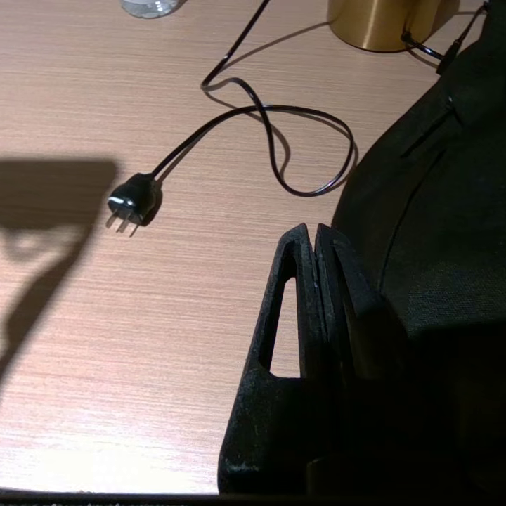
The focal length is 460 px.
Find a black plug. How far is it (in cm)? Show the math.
Pixel: (133, 201)
Edge pixels: (115, 188), (150, 220)
Size in pixels = √((150 - 115)² + (220 - 188)²) = 47 px
Actual size ≈ 3.7 cm
Distance = focal length × actual size / size in pixels = 460 × 3.7 / 47 = 36.2 cm
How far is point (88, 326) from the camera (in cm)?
32.4
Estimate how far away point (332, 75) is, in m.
0.45
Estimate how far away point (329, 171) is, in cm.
39.0
